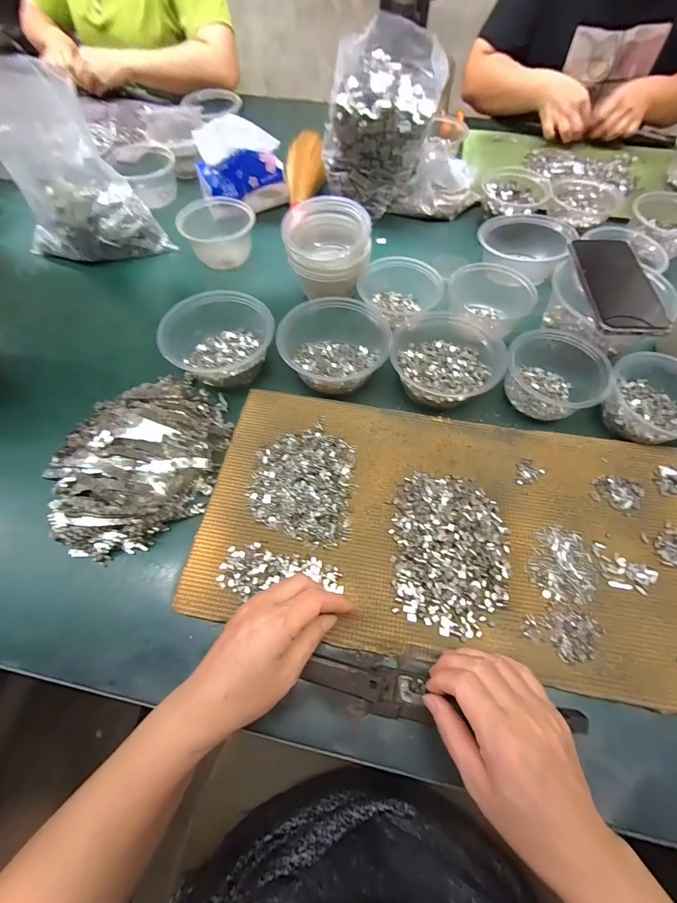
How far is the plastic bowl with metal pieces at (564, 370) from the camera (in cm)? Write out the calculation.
Edge pixels: (504, 376), (611, 376)
Real size ≈ 13.2 cm
Apparent size = 611 - 504 = 107 px
Focal length ≈ 360 px
Depth = focal length × real size / apparent size = 360 × 13.2 / 107 = 44.4 cm
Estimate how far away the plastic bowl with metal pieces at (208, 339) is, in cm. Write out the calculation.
Edge pixels: (156, 338), (273, 338)
Real size ≈ 15.3 cm
Apparent size = 273 - 156 = 117 px
Depth = focal length × real size / apparent size = 360 × 15.3 / 117 = 47.1 cm
